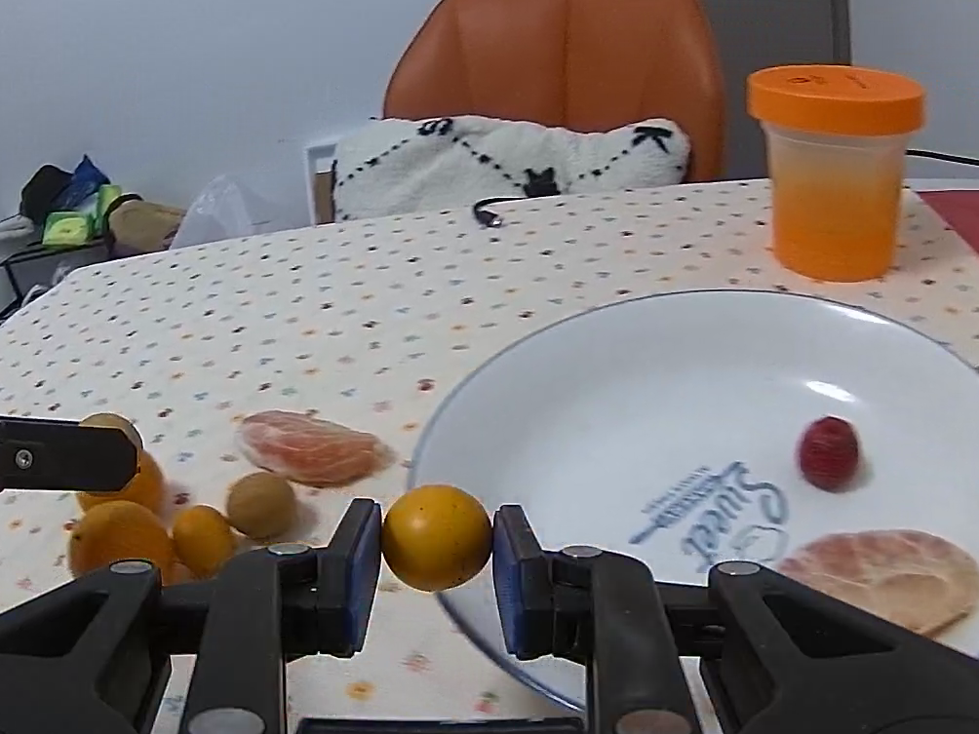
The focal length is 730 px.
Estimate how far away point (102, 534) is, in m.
0.23
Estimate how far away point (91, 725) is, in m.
0.05
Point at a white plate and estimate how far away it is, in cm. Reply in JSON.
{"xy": [617, 403], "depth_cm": 28.4}
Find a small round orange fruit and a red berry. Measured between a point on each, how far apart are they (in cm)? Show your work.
Small round orange fruit: at (437, 536), depth ≈ 12.6 cm
Red berry: at (829, 451), depth ≈ 22.2 cm
Offset in the image plane ≈ 13.3 cm
Depth offset = 22.2 - 12.6 = 9.6 cm
Straight-line distance = √(offset in the image plane² + depth offset²) = √(13.3² + 9.6²) = 16.4 cm
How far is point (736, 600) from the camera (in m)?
0.08
